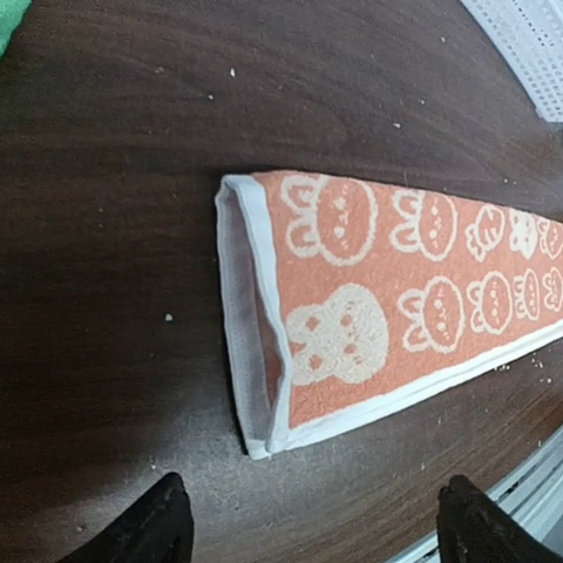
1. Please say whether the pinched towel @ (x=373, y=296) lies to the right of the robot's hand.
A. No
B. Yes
B.
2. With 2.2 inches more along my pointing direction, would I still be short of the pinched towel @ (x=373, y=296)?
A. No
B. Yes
B.
